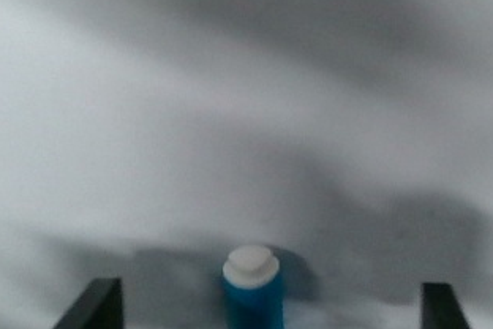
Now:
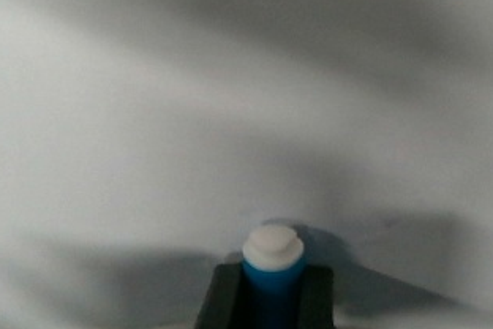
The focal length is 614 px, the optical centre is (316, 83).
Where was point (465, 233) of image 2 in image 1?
[468, 225]
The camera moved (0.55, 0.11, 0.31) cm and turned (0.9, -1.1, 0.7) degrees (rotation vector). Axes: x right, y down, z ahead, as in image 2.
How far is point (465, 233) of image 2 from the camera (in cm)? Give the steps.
In image 1: (468, 225)
Lens distortion: small
Without the rotation = (468, 225) rotated by (-0.9, 1.1, -0.7) degrees = (483, 234)
Shift in x = 483 - 465 = 18 px
Pixels from centre = 483 - 316 = 167 px
Depth = (focal length * move right - pixels from centre * move ahead) / shift = (614 * 0.55 - 167 * 0.31) / 18 = (337.7 - 51.77) / 18 = 285.93 / 18 = 15.9 cm
